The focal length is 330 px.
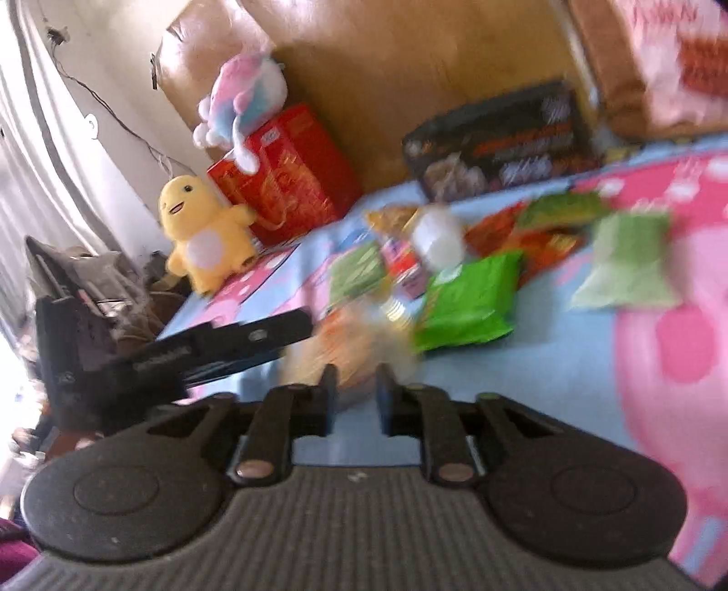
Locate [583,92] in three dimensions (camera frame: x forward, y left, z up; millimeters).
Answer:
(322, -310, 270)

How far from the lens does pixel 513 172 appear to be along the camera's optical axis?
0.292 meters

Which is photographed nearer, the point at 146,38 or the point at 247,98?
the point at 247,98

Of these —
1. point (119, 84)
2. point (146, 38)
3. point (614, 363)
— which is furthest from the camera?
point (119, 84)

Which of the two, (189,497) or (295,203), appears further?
(295,203)

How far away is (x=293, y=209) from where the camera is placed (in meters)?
0.546

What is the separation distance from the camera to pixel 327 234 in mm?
479

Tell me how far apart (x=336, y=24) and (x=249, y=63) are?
0.476 feet

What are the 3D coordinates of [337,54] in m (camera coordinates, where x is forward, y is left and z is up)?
(0.432, 0.028, 0.367)

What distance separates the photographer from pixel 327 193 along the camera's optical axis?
0.510m

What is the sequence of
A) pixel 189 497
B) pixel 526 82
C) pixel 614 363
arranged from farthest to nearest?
pixel 526 82, pixel 614 363, pixel 189 497

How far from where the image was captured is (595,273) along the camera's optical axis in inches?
6.00

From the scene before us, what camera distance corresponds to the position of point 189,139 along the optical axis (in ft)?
2.248

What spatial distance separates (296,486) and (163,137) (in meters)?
0.924

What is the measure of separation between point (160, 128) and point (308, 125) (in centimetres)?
48.6

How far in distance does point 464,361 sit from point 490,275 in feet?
0.173

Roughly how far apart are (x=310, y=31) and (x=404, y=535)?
58.7 cm

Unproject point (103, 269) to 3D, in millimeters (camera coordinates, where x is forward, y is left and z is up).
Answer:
(730, 685, 56)

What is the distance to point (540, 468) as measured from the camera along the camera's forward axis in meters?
0.051

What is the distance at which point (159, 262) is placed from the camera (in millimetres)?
765

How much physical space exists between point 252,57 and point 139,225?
59.4cm

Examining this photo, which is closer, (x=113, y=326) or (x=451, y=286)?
(x=451, y=286)

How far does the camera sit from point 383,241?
31.4 cm
